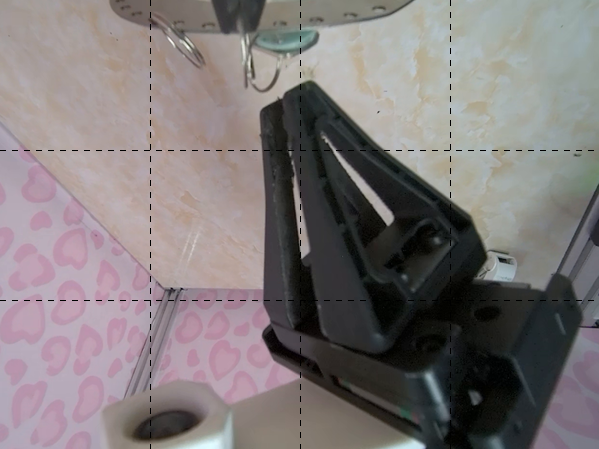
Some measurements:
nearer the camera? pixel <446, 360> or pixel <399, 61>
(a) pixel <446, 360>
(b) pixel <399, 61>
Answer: (a) pixel <446, 360>
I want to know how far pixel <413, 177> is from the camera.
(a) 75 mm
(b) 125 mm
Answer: (b) 125 mm
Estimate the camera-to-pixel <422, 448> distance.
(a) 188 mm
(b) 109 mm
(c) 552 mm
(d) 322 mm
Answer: (b) 109 mm
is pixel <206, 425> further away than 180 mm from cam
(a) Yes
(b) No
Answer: (b) No
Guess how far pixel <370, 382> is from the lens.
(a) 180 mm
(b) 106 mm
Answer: (b) 106 mm
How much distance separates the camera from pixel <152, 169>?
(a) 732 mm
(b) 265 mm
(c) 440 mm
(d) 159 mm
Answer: (c) 440 mm
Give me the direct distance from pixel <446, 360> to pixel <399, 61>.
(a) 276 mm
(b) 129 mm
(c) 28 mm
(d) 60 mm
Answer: (a) 276 mm
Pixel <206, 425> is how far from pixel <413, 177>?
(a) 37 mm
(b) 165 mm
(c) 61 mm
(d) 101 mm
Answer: (d) 101 mm
